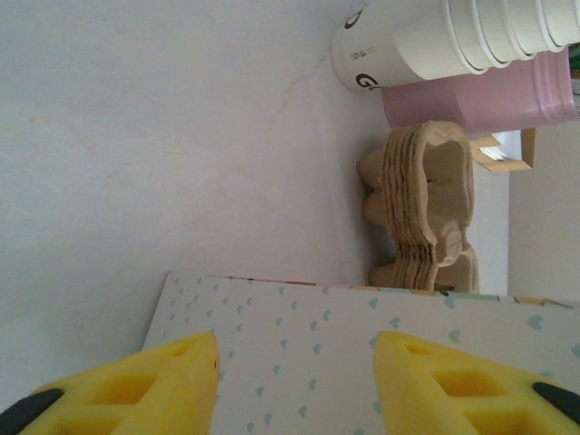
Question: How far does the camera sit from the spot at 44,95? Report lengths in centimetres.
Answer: 17.2cm

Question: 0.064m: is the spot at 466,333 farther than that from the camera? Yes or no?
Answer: Yes

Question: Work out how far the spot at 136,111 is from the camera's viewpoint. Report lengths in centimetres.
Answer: 20.1cm

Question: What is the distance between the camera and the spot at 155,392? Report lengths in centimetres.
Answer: 6.3cm

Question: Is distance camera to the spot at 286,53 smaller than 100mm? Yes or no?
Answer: No

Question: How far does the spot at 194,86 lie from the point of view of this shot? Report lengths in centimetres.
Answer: 22.5cm

